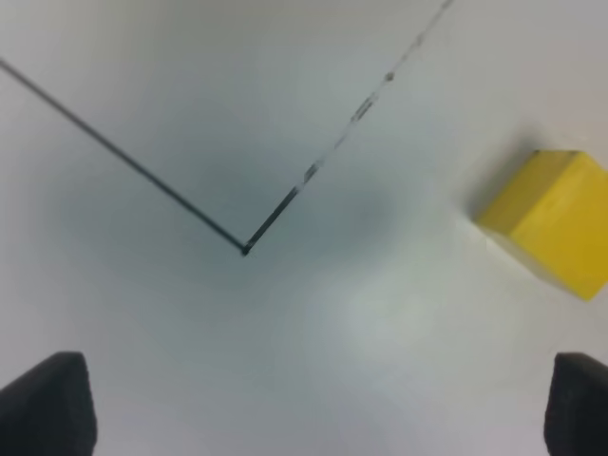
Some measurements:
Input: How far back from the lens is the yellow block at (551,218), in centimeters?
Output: About 23.1 centimeters from the camera.
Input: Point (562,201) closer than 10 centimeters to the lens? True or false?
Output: false
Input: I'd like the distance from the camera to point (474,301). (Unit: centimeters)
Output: Depth: 27.3 centimeters.
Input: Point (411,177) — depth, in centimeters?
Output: Around 26.5 centimeters.
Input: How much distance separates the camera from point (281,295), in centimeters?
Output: Depth: 27.0 centimeters.
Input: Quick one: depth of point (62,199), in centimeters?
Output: Close to 26.2 centimeters.
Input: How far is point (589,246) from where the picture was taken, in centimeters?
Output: I'd estimate 23.2 centimeters.
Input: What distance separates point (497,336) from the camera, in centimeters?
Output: The depth is 27.6 centimeters.
